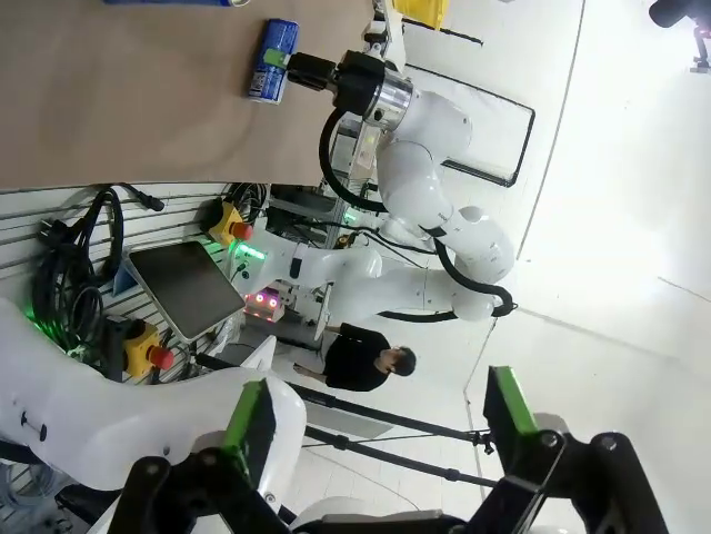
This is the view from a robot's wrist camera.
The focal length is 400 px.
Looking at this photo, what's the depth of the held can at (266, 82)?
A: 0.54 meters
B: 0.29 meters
A
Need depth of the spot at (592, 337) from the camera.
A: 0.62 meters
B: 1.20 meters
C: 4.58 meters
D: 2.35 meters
C
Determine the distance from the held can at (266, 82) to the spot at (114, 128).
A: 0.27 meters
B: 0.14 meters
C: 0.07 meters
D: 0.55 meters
A
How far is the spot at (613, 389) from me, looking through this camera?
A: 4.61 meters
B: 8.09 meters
A
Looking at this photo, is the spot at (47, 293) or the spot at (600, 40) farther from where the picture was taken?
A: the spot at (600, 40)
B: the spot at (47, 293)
A
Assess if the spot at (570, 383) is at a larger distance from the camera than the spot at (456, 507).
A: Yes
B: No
A
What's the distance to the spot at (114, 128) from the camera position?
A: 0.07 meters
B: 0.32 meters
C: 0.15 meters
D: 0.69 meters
B
